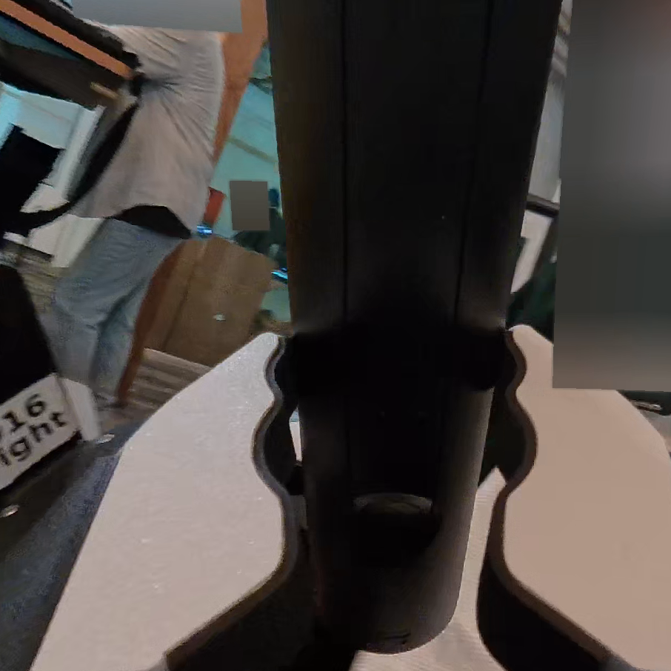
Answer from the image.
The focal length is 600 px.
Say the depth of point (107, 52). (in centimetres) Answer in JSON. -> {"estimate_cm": 167}
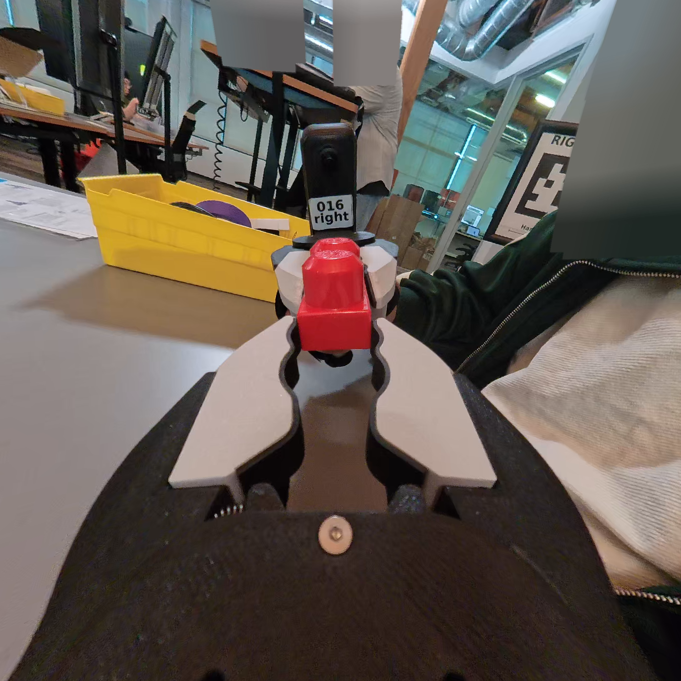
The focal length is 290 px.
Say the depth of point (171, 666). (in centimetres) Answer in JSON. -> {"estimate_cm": 4}
